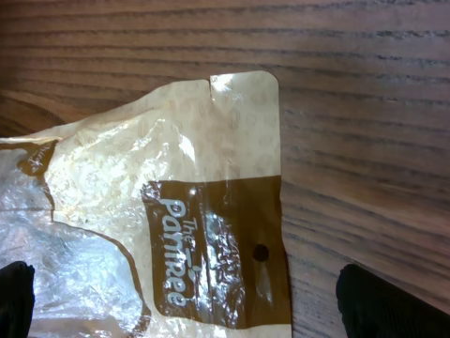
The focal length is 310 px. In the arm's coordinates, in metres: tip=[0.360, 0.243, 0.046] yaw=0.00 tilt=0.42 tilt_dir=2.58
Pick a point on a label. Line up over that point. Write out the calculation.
Label: at (220, 278)
Going straight down, the gripper lands at: (227, 228)
Offset right in the picture ≈ -0.002 m
Offset up in the picture ≈ -0.024 m
Picture right, in the arm's axes = (cos(yaw), sin(yaw)) = (cos(0.00), sin(0.00)) = (1.000, 0.000)
Picture up, in the arm's axes = (-sin(yaw), cos(yaw)) = (0.000, 1.000)
Move = offset right * picture right + offset up * picture up = -0.002 * (1.000, 0.000) + (-0.024) * (0.000, 1.000) = (-0.002, -0.024) m
Goal = tip + move = (0.360, 0.243) + (-0.002, -0.024) = (0.358, 0.219) m
Distance to move = sqrt((-0.002)^2 + (-0.024)^2) = 0.024 m
Lined up before moving (within 0.02 m)? 0.024 >= 0.02, so no
